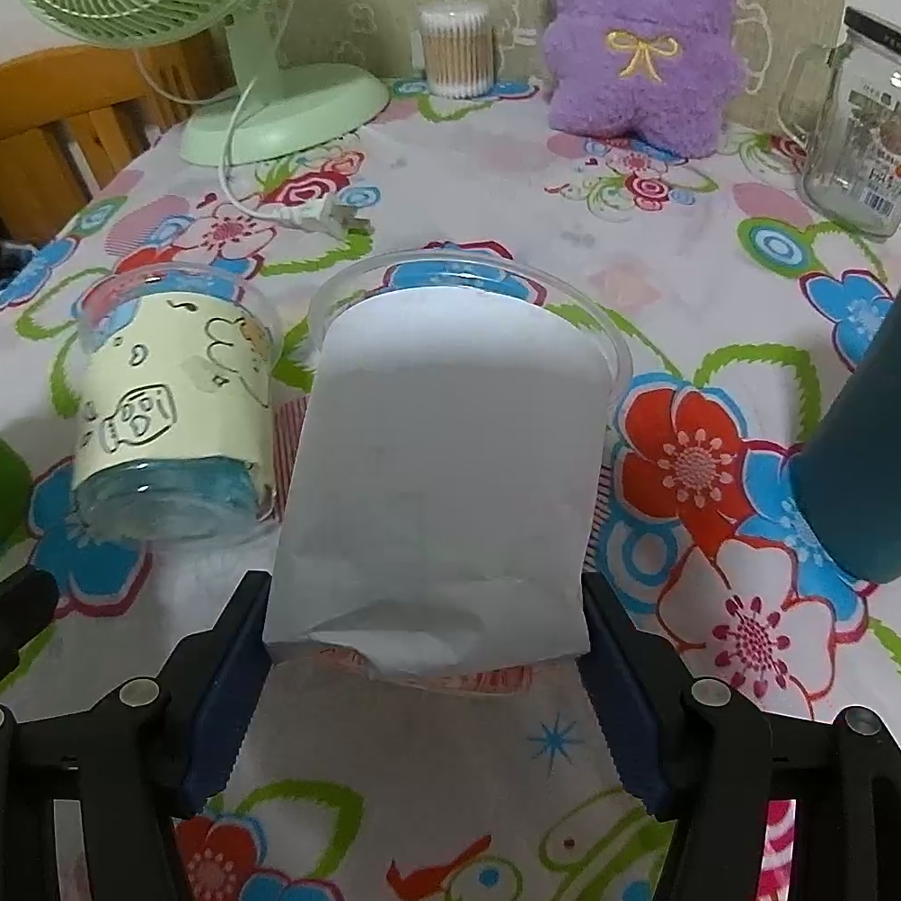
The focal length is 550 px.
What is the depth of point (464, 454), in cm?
9.6
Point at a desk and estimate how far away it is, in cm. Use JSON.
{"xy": [698, 296], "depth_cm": 22.6}
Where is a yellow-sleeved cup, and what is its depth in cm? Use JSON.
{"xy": [177, 413], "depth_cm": 13.8}
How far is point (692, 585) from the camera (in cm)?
15.5
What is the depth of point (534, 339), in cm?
10.7
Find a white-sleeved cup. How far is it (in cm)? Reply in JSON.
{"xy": [442, 458], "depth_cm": 9.5}
